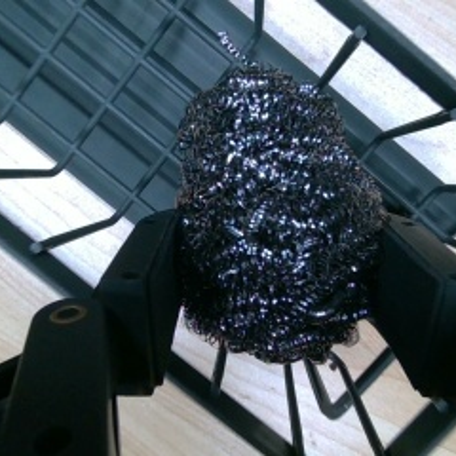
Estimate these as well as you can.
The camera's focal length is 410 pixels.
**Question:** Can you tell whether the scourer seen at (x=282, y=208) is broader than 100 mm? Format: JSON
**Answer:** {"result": false}

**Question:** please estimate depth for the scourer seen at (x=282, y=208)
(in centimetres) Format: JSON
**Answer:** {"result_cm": 7.6}

